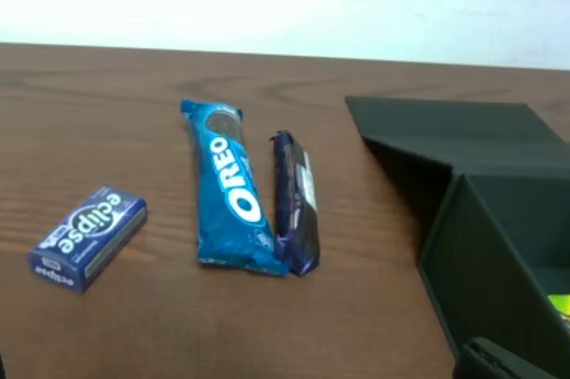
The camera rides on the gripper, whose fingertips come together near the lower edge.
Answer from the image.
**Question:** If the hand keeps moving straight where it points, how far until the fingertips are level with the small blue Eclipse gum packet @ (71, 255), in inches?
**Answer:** Approximately 6.9 in.

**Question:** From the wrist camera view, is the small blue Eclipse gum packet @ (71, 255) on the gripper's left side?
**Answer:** yes

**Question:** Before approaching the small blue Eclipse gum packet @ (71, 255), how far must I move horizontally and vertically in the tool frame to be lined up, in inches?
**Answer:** Shift 3.6 in left and 3.7 in down.

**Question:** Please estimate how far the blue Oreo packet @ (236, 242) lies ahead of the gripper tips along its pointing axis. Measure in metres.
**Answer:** Close to 0.185 m.

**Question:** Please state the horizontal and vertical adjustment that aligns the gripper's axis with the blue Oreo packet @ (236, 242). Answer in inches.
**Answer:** You'd move 0.3 in right and 3.5 in down.

